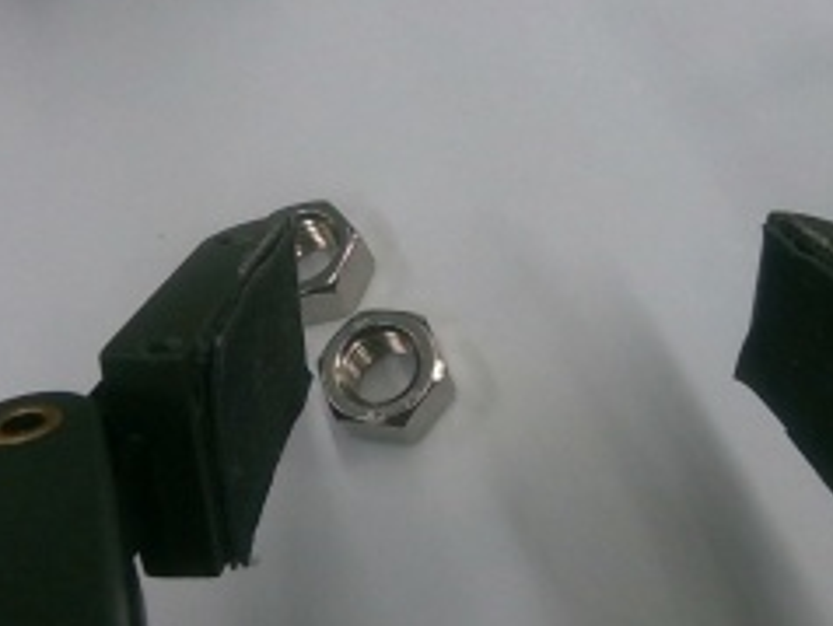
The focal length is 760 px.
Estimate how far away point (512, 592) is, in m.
0.121
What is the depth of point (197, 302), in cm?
7.9
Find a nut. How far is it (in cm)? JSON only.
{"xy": [386, 372], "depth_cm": 14.0}
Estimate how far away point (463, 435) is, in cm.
13.4
